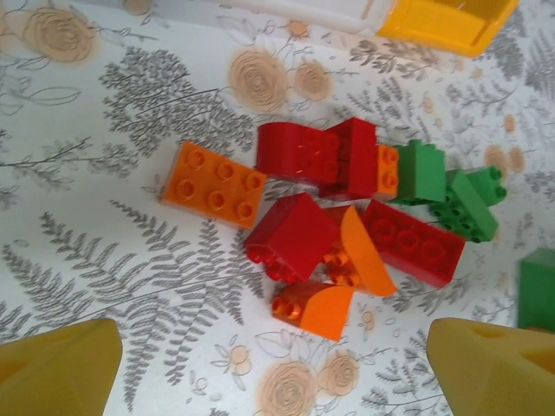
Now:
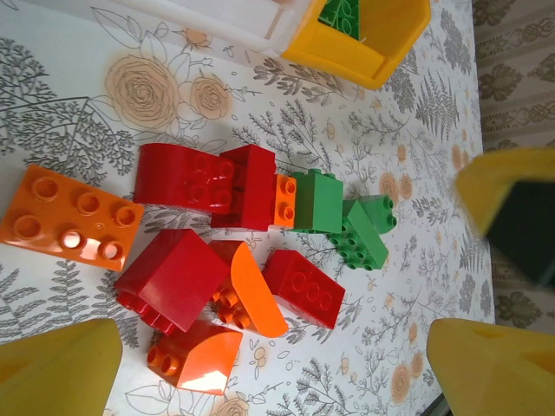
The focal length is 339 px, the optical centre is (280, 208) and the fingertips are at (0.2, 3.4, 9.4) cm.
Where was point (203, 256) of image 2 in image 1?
[316, 217]
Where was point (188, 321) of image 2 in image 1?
[306, 272]
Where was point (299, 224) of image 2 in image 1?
[402, 192]
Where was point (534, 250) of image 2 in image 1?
out of view
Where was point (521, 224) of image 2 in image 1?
out of view
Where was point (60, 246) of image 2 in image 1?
[207, 205]
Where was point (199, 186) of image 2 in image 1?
[309, 158]
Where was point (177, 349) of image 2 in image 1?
[297, 299]
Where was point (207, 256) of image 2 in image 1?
[320, 217]
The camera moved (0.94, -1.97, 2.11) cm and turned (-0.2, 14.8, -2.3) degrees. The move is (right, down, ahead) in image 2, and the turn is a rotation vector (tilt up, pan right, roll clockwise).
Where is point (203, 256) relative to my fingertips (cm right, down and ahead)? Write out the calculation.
Match in image 1: (316, 217)
Lens distortion: small
Without the rotation = (316, 217) rotated by (0.2, -14.8, 2.3) degrees = (228, 216)
Parallax in y = 216 - 256 = -40 px
Pixels from centre = 216 - 208 = 8 px
Depth = (focal length * move down - pixels from centre * move ahead) / parallax = (339 * (-1.97) - 8 * 2.11) / (-40) = (-667.83 - 16.88) / (-40) = -684.71 / (-40) = 17.1 cm
Right of the camera = (x - centre x) * depth / focal length = (203 - 280) * 17.1 / 339 = -3.9 cm
Down from the camera = (y - centre y) * depth / focal length = (256 - 208) * 17.1 / 339 = 2.4 cm
From the fingertips = (right, down, depth) - fingertips = (-3.9, 2.4, 17.1) - (0.2, 3.4, 9.4) = (-4.1, -1.0, 7.7) cm
Would closing now pinch that exact spot? no
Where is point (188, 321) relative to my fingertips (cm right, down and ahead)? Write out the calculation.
Match in image 1: (306, 272)
Lens distortion: small
Without the rotation = (306, 272) rotated by (0.2, -14.8, 2.3) degrees = (215, 271)
Parallax in y = 271 - 321 = -50 px
Pixels from centre = 271 - 208 = 63 px
Depth = (focal length * move down - pixels from centre * move ahead) / parallax = (339 * (-1.97) - 63 * 2.11) / (-50) = (-667.83 - 132.93) / (-50) = -800.76 / (-50) = 16.0 cm
Right of the camera = (x - centre x) * depth / focal length = (188 - 280) * 16.0 / 339 = -4.3 cm
Down from the camera = (y - centre y) * depth / focal length = (321 - 208) * 16.0 / 339 = 5.3 cm
From the fingertips = (right, down, depth) - fingertips = (-4.3, 5.3, 16.0) - (0.2, 3.4, 9.4) = (-4.5, 1.9, 6.6) cm
Would closing now pinch that exact spot? no
